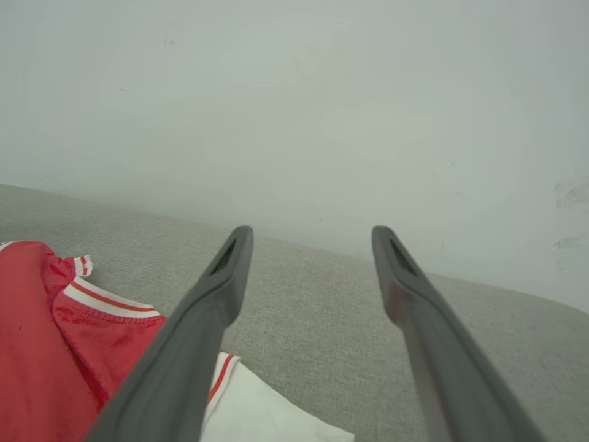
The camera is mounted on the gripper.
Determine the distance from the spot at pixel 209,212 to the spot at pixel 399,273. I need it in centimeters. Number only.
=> 60.3
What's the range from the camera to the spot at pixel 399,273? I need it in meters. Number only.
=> 0.081
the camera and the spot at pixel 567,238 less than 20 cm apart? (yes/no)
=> no
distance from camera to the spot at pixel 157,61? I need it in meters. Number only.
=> 0.547
